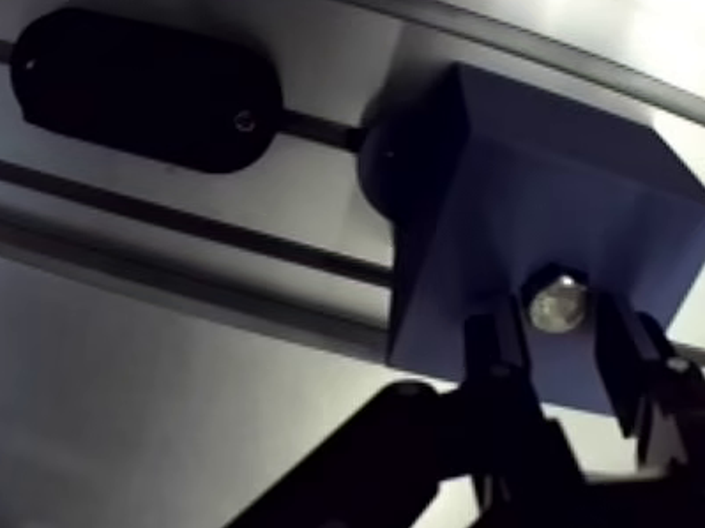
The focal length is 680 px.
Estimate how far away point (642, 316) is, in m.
0.167
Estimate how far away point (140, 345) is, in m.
0.260
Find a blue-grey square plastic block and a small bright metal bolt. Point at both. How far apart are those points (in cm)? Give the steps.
Blue-grey square plastic block: pixel (520, 182), depth ≈ 16.7 cm
Small bright metal bolt: pixel (557, 304), depth ≈ 17.8 cm
Offset across the image ≈ 3.3 cm
Depth offset = 17.8 − 16.7 = 1.1 cm
Distance = √(offset across the image² + depth offset²) = √(3.3² + 1.1²) = 3.5 cm
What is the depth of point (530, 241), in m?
0.175
